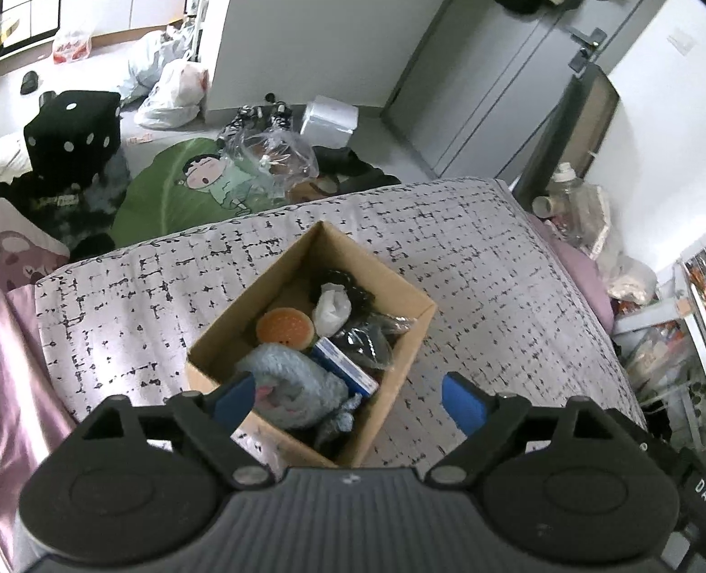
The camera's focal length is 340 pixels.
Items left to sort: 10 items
> Can you tell how far the spot at (381, 36) is from the camera, in inches? Number only.
44.7
> Tell me if the spot at (361, 318) is farther away than the point at (292, 393).
Yep
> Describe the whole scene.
An indoor room is seen from above, with a table covered by a white cloth with dark marks. An open box of mixed items sits on the table in front of a black gripper with blue pads. Bags, a black dice-shaped object and a green mat with a cartoon figure are on the floor beyond, near a grey door.
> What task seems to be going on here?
The gripper seems to be picking items out of an open box or placing them into it.
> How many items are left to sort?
10 items
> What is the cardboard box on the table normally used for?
It is normally used for storing or carrying things.
